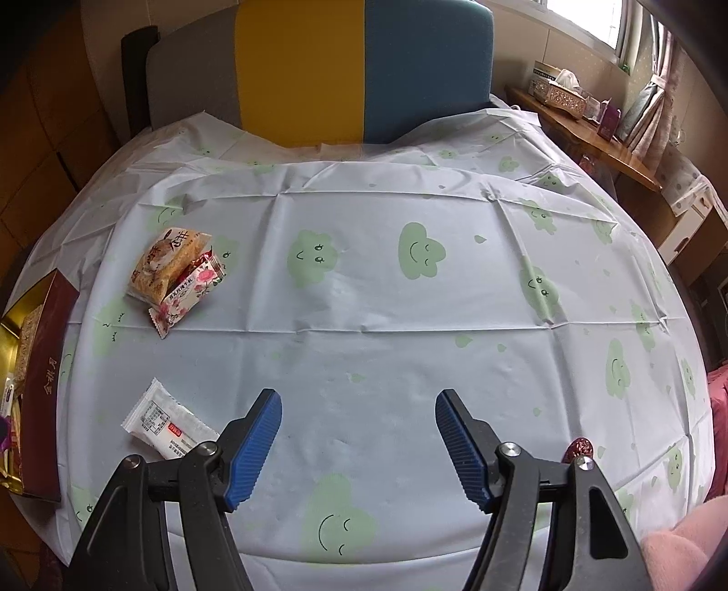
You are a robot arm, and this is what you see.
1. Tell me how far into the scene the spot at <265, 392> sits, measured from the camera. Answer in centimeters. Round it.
around 11 cm
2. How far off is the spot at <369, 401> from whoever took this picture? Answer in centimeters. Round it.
around 18 cm
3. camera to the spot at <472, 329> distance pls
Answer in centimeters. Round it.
around 21 cm
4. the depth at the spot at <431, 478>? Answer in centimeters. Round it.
around 15 cm
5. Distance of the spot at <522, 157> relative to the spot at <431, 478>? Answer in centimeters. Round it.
around 60 cm
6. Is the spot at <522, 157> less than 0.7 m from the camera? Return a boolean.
true
